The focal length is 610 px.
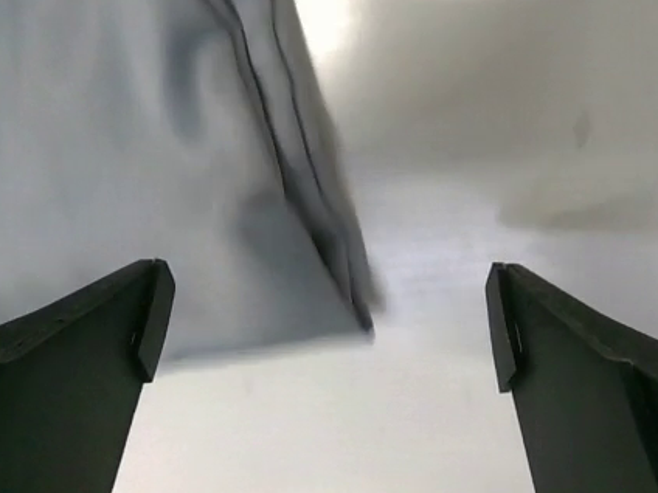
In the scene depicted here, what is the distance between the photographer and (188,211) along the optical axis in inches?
7.56

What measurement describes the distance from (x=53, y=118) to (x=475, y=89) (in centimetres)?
13.1

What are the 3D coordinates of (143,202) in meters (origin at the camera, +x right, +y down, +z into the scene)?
(-0.059, -0.014, 0.196)

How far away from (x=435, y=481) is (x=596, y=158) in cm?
12.6

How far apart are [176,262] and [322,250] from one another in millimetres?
52

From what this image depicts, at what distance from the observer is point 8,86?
19.1 cm

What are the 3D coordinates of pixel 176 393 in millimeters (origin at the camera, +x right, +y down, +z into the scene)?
(-57, 54, 233)

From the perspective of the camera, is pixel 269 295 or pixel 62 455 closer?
pixel 62 455

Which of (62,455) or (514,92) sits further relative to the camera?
(514,92)

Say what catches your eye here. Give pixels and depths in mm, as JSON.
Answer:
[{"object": "grey cloth", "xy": [27, 110], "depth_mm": 193}]

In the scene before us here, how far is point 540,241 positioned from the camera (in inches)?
6.32

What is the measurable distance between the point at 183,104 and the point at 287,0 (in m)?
0.045

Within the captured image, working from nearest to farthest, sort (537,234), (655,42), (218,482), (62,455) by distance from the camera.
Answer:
(62,455) < (655,42) < (537,234) < (218,482)

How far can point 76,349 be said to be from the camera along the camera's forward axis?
10.9 cm

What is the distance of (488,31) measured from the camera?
0.140 meters

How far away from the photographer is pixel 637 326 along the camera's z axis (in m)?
0.164

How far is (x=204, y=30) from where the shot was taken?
162 millimetres

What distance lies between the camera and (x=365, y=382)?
202 millimetres
